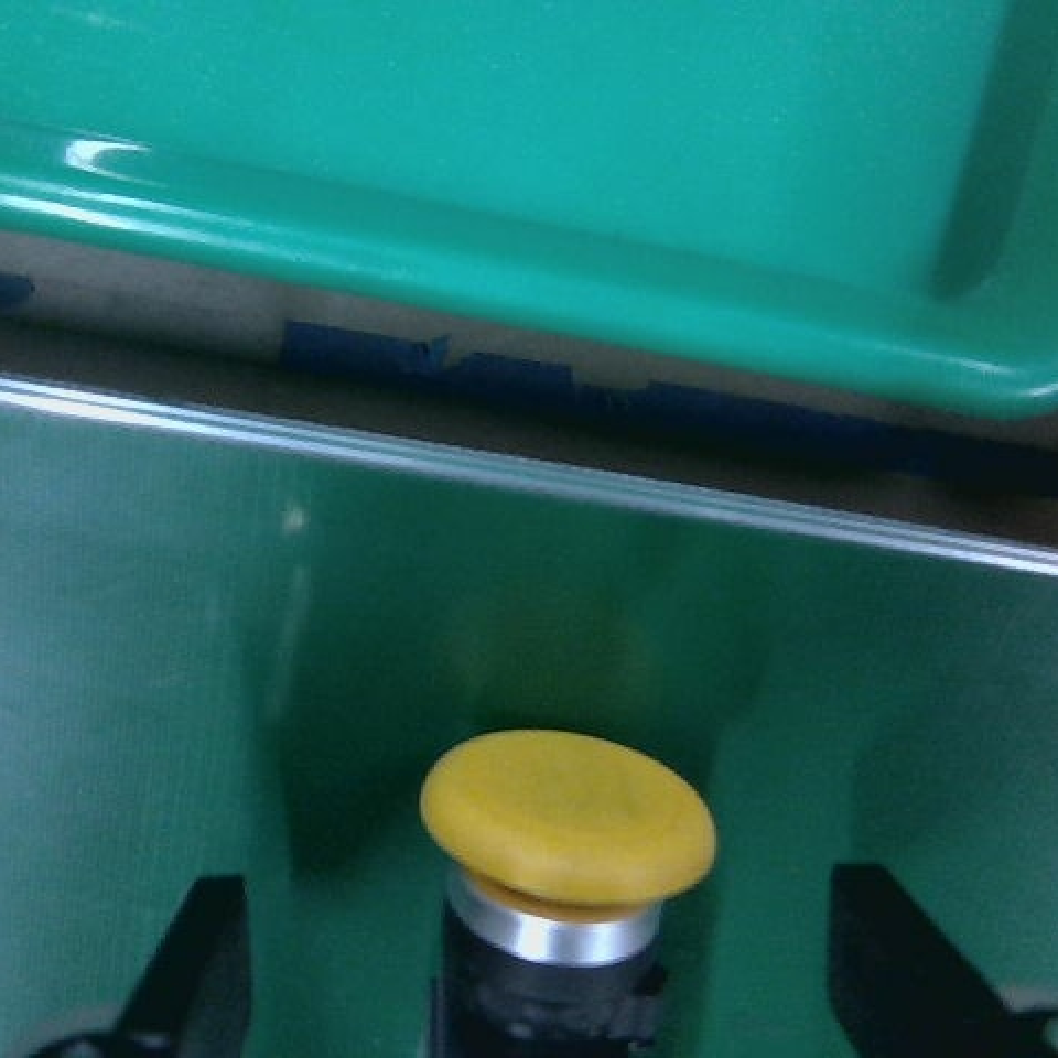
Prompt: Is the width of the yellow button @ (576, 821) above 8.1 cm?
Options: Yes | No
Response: No

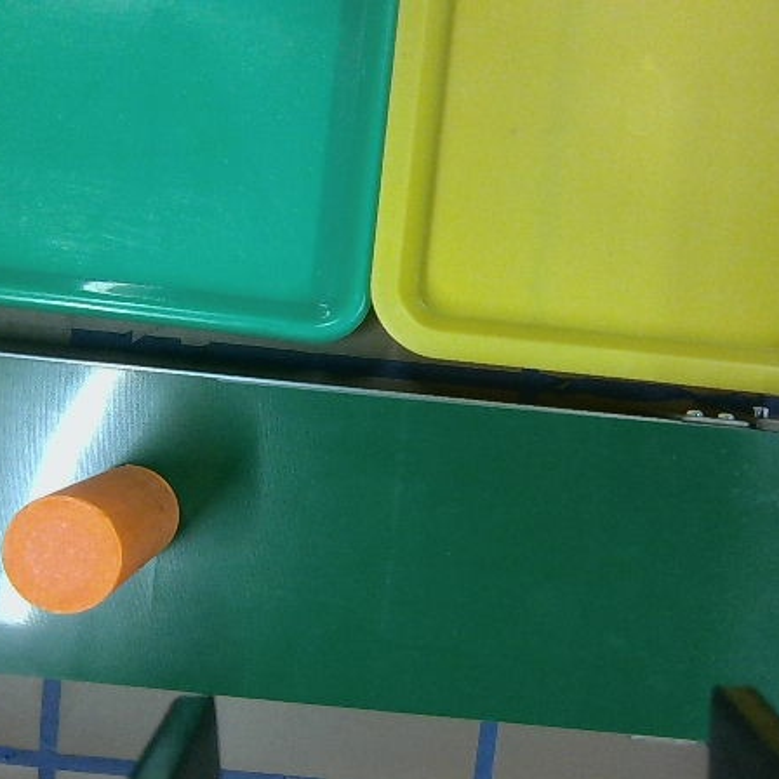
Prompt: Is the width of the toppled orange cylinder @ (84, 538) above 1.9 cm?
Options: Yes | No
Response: Yes

